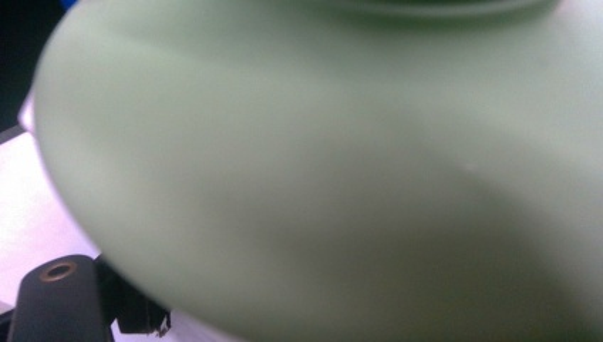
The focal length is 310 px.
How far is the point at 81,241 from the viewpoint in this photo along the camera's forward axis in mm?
286

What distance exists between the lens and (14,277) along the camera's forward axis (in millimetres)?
263

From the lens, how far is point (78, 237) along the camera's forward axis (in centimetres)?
28.8

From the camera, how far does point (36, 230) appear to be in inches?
11.43

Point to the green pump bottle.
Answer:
(342, 185)

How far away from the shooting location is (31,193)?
12.41 inches
